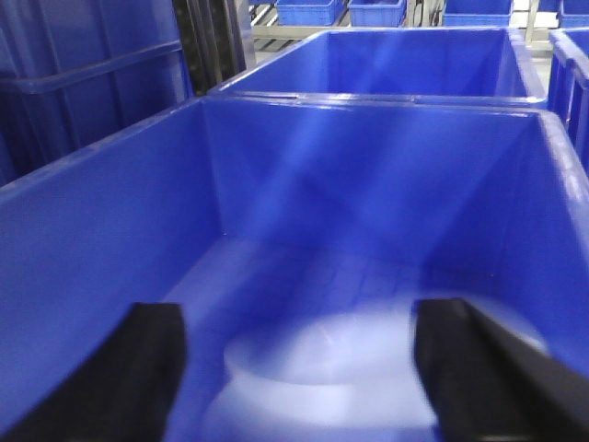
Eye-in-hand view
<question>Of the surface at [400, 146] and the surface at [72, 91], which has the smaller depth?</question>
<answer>The surface at [400, 146]</answer>
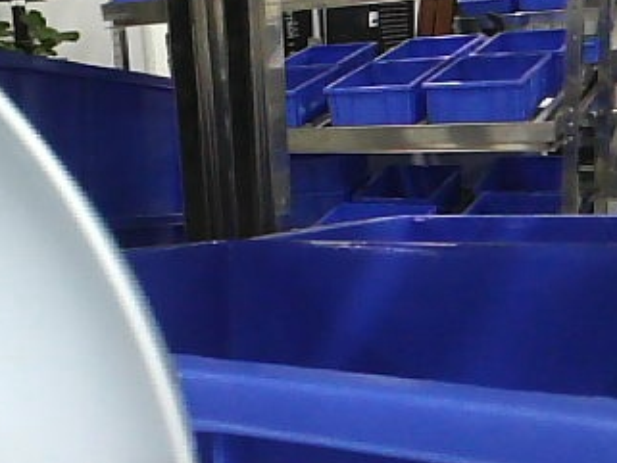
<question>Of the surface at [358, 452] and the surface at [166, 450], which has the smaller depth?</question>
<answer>The surface at [166, 450]</answer>
